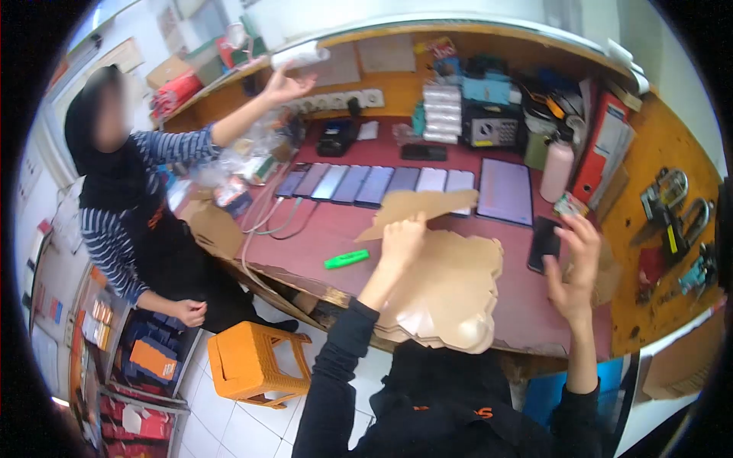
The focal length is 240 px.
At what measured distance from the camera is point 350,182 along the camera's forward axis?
2.283ft

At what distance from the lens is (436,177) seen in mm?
633

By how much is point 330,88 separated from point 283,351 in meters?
1.346

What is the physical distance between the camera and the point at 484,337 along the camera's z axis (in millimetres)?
370

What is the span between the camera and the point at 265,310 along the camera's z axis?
50.72 inches

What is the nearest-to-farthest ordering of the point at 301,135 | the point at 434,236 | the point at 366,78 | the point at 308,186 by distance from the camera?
1. the point at 434,236
2. the point at 308,186
3. the point at 366,78
4. the point at 301,135

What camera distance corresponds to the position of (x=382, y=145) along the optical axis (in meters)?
0.789

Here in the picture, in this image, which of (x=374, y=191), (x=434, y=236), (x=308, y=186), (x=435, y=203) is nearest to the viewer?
(x=434, y=236)

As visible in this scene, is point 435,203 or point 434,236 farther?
point 435,203

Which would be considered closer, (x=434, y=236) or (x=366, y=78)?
(x=434, y=236)

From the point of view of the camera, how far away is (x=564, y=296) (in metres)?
0.208

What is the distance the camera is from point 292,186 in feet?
2.448

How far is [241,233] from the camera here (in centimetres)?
67.8

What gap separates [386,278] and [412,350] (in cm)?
23.6

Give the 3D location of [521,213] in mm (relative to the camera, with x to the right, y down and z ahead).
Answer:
(370, -56, 510)

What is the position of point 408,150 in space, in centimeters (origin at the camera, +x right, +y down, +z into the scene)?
(11.0, -28.5, 74.3)

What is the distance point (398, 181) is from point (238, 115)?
1.531 feet

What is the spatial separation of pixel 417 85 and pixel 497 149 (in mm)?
384

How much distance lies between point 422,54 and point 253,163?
730mm

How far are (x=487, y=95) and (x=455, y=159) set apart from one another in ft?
0.777

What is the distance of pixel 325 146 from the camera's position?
2.555 feet

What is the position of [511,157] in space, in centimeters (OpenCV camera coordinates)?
(44.1, -25.5, 63.8)
